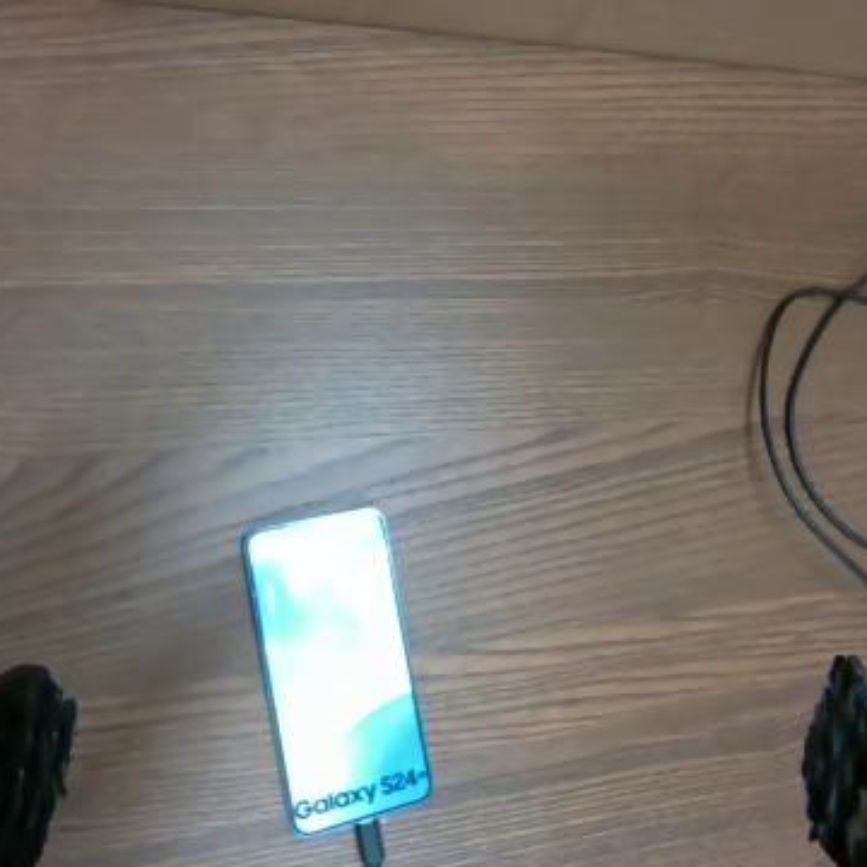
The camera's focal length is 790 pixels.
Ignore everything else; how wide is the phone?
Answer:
Around 74 mm, I'd say.
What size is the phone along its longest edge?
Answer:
Somewhere around 158 mm.
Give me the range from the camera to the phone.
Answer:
416 mm or so.
